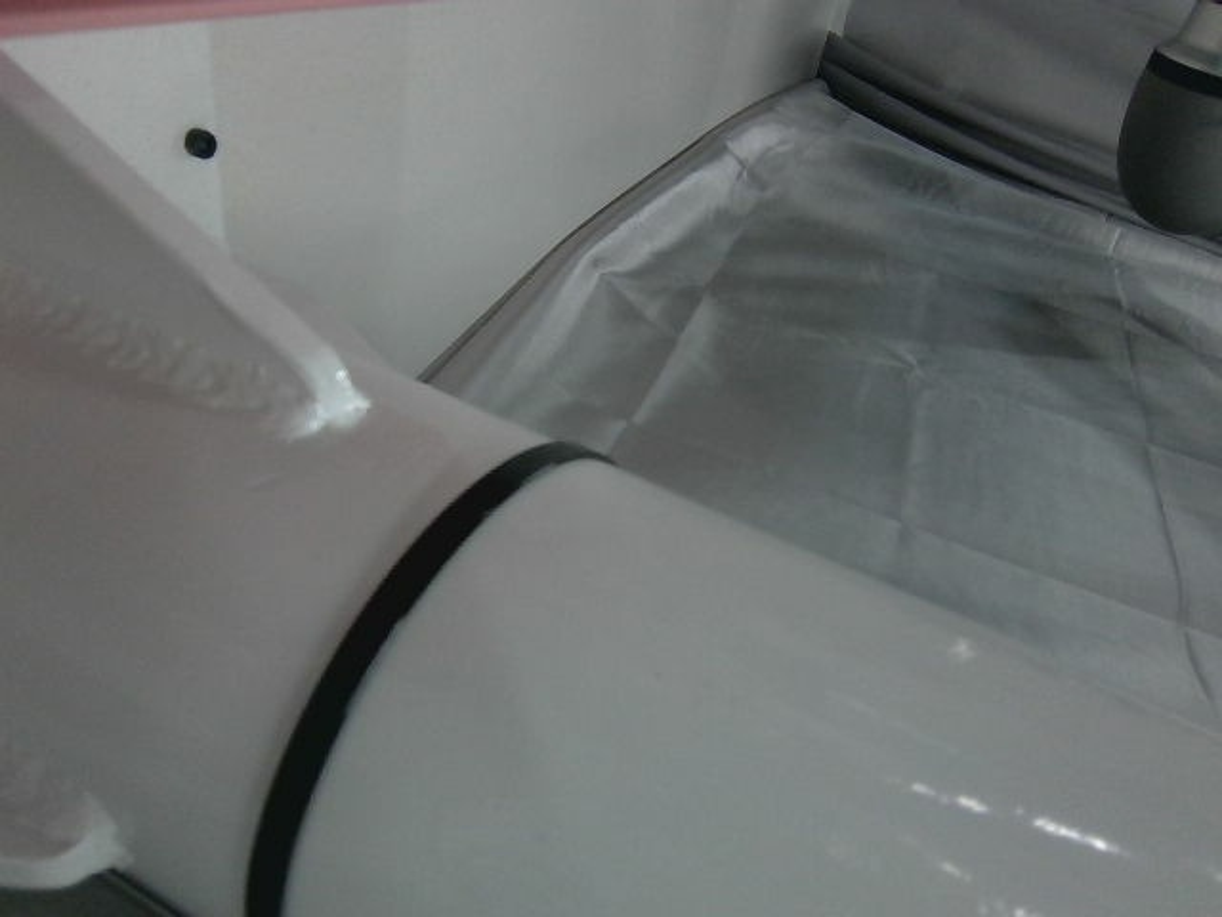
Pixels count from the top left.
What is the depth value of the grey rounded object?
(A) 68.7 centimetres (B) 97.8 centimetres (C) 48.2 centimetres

(A) 68.7 centimetres

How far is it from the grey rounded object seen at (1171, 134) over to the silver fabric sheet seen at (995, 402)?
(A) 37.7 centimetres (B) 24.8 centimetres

(B) 24.8 centimetres

